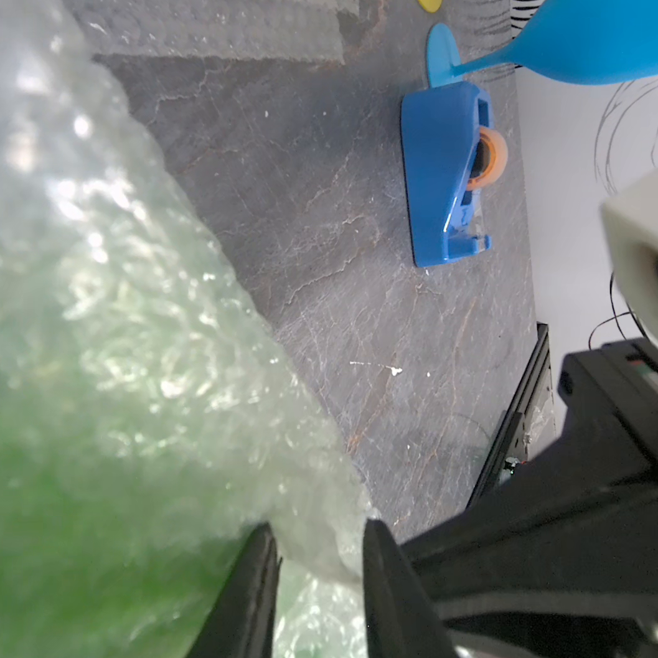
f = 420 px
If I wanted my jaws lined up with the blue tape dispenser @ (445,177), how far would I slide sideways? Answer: The arm's lateral step to align the jaws with the blue tape dispenser @ (445,177) is 0.089m to the right.
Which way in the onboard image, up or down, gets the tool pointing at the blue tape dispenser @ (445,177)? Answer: Judging by the wrist camera, the tool tip reaches alignment with the blue tape dispenser @ (445,177) by moving up.
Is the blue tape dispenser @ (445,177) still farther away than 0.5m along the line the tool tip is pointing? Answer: Nope
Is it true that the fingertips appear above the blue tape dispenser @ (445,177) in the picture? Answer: Nope.
